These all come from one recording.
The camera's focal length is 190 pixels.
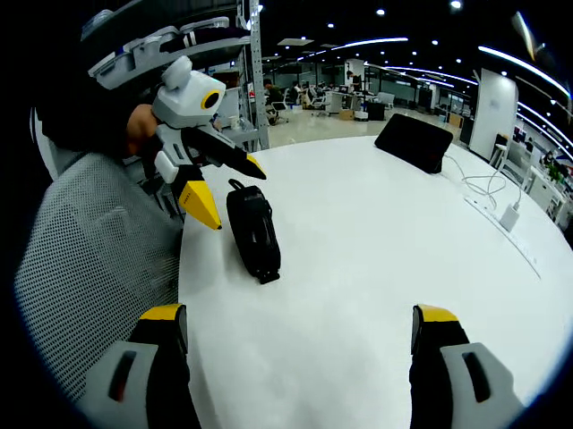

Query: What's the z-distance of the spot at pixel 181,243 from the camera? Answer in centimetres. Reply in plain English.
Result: Estimated at 26.7 centimetres.
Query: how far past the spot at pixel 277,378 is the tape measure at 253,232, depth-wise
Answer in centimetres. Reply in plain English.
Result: 6.5 centimetres.
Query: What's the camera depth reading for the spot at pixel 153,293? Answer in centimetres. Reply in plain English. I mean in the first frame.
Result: It's roughly 17.8 centimetres from the lens.
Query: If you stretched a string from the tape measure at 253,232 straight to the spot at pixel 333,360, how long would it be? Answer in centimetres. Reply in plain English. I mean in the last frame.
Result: It comes to 15.0 centimetres.
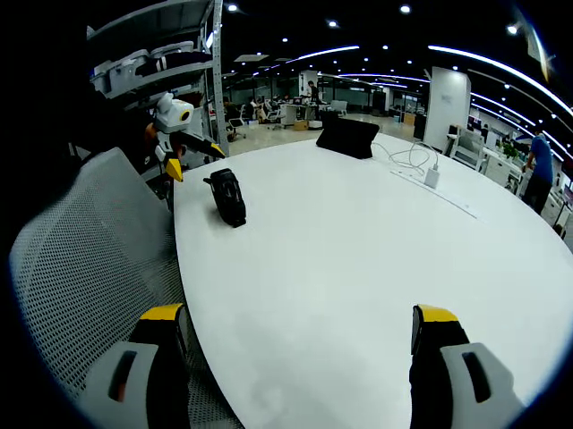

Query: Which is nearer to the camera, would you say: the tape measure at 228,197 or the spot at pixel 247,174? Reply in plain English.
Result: The tape measure at 228,197 is closest.
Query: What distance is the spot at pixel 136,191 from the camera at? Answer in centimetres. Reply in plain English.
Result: Approximately 26.7 centimetres.
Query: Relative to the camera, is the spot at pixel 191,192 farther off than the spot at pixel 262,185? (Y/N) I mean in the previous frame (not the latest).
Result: N
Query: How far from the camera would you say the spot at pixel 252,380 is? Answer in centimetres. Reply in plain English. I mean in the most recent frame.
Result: It's about 13.3 centimetres away.
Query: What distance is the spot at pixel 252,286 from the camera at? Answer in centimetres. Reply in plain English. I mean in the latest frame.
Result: Looks like 22.8 centimetres.
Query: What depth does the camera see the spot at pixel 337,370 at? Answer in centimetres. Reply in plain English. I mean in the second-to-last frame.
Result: The depth is 12.9 centimetres.
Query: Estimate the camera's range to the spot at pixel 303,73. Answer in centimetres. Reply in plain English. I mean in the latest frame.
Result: It's roughly 491.0 centimetres from the lens.
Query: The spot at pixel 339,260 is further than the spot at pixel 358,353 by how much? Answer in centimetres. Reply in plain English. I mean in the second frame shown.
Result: My estimate is 10.6 centimetres.
